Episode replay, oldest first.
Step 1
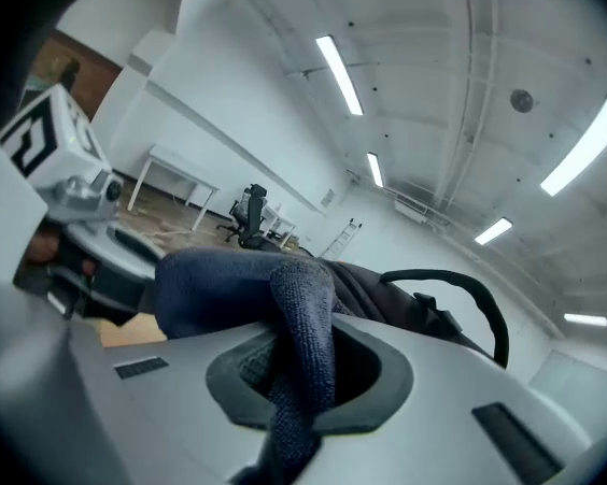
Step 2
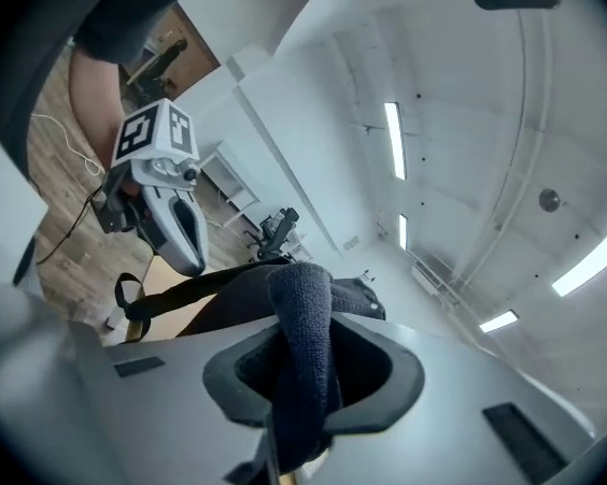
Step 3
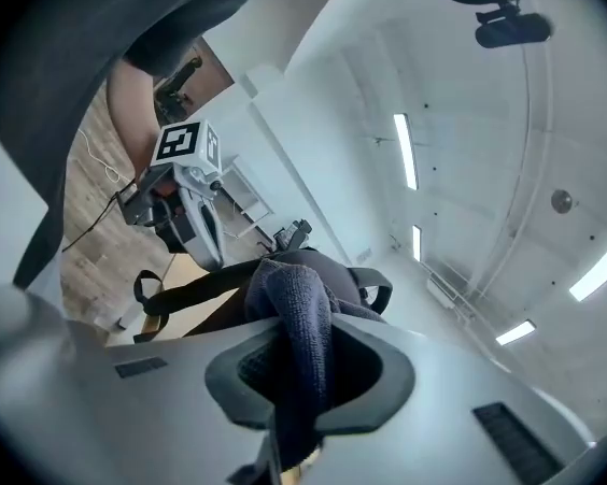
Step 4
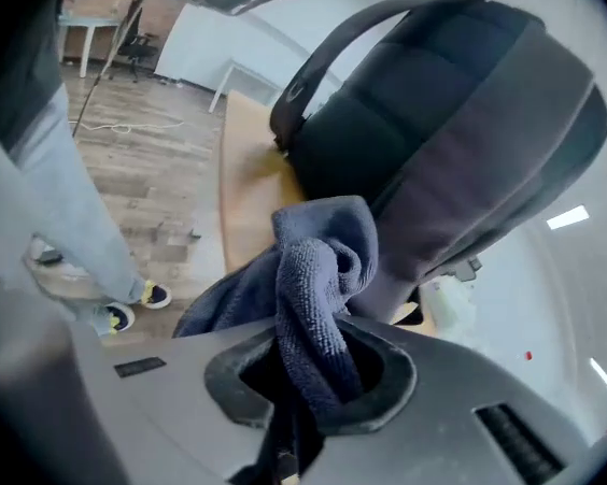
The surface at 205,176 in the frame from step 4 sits 1.11 m from the camera.
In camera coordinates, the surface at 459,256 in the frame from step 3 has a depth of 2.71 m.
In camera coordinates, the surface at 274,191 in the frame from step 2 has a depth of 3.42 m.
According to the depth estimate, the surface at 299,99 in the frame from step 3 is 2.32 m from the camera.
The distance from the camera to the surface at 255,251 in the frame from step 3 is 3.03 m.
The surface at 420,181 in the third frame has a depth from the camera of 2.63 m.
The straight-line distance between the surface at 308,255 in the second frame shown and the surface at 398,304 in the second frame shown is 2.94 m.
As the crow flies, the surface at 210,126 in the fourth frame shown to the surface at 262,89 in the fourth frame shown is 1.62 m.
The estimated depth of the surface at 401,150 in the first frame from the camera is 2.72 m.
